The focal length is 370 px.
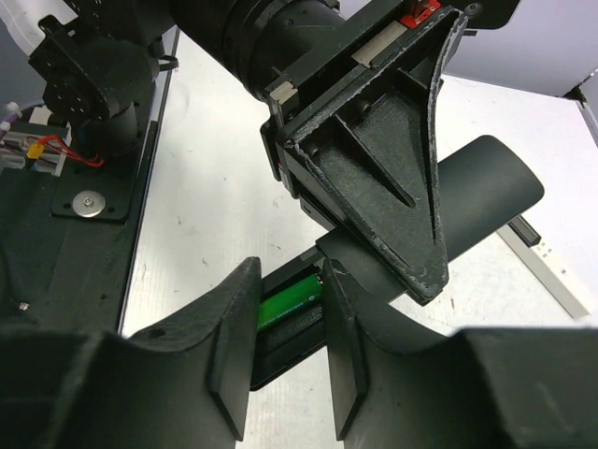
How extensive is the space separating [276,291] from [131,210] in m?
0.28

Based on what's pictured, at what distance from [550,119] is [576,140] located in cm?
5.5

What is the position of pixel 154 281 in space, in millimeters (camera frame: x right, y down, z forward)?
(-136, 55, 352)

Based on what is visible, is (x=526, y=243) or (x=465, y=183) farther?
(x=526, y=243)

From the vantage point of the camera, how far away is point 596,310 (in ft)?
1.49

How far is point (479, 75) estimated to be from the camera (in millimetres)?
690

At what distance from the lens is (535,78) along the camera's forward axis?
0.70m

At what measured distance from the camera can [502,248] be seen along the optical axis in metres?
0.47

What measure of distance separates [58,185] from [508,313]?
1.682ft

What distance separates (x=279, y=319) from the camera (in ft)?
0.47

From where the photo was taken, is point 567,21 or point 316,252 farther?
point 567,21

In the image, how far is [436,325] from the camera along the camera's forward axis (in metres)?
0.40

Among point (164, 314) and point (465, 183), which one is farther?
point (164, 314)

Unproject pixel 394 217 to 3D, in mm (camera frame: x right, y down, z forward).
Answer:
(39, -2, 146)

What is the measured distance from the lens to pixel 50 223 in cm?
35.0

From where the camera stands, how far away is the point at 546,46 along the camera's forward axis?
0.65m

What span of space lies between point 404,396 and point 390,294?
9.4 centimetres
